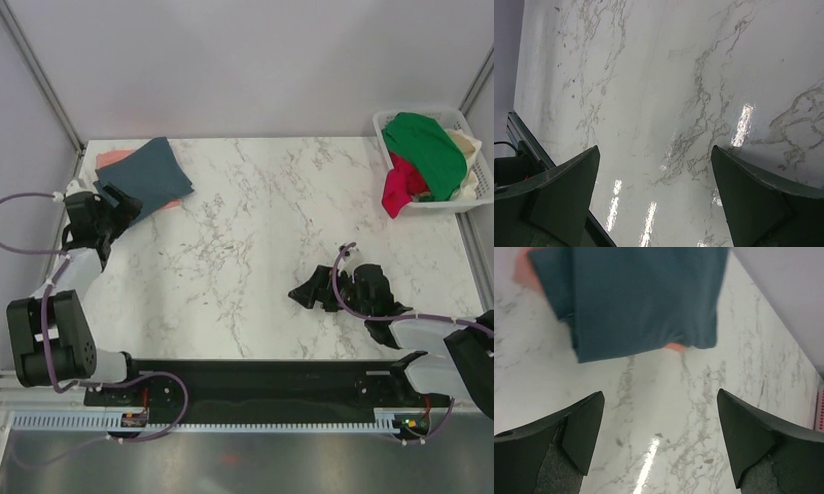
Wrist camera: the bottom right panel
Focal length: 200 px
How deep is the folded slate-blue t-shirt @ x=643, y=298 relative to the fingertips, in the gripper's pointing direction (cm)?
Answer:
12.3 cm.
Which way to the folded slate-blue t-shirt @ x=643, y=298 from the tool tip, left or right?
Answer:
Left.
